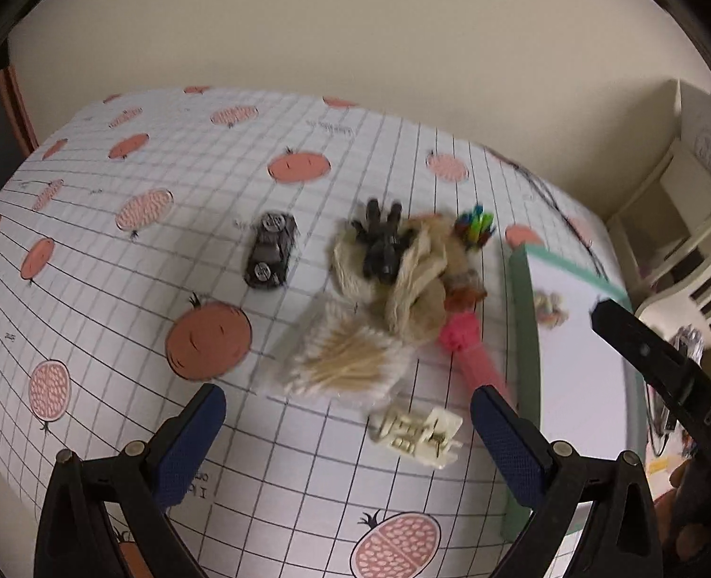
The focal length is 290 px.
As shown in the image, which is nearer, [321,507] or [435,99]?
[321,507]

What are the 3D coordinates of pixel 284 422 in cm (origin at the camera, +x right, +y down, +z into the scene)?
(-4.8, 9.0, 17.7)

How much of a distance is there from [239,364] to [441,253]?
17.1cm

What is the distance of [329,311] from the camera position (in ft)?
0.73

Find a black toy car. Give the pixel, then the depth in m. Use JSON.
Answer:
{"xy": [272, 251], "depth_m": 0.214}

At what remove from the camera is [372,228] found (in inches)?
9.68

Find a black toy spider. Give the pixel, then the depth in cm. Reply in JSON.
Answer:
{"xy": [383, 246], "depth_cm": 20.1}

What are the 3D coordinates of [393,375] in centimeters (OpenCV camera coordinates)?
(2.5, 5.5, 17.9)

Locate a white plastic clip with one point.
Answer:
(416, 433)

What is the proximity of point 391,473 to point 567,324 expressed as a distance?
25.1cm

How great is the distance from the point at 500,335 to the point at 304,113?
392mm

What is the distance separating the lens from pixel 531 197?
0.38m

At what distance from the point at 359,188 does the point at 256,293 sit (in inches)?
6.32

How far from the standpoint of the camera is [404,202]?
0.30 m

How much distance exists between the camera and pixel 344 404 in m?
0.19

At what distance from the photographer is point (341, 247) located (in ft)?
0.79

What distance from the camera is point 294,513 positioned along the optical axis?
146 millimetres

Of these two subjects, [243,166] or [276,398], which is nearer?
[276,398]

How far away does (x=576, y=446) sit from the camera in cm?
19.5

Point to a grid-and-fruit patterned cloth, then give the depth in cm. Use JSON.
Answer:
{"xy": [126, 272], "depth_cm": 20.6}
